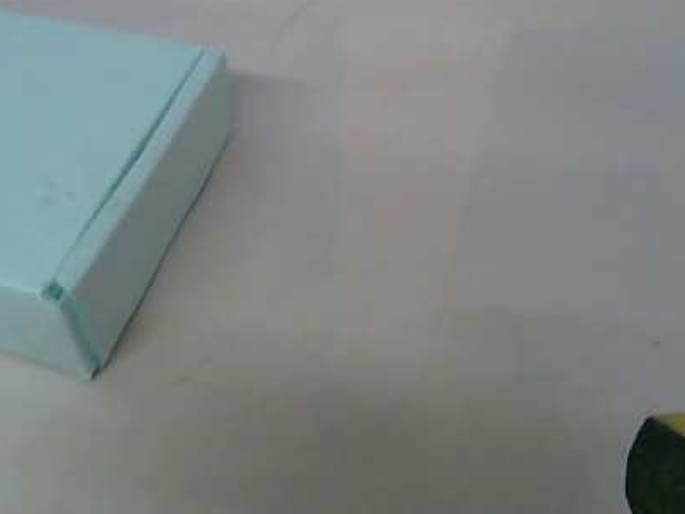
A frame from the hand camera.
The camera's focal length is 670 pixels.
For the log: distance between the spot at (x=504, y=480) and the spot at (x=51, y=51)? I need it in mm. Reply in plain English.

The estimated distance from the spot at (x=51, y=51) to the spot at (x=504, y=480) is 188 mm.

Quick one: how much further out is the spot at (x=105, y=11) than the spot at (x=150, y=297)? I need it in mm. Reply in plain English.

Relative to the spot at (x=150, y=297), the spot at (x=105, y=11) is further back by 88 mm.

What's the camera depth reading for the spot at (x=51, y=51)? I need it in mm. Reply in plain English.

The spot at (x=51, y=51) sits 209 mm from the camera.

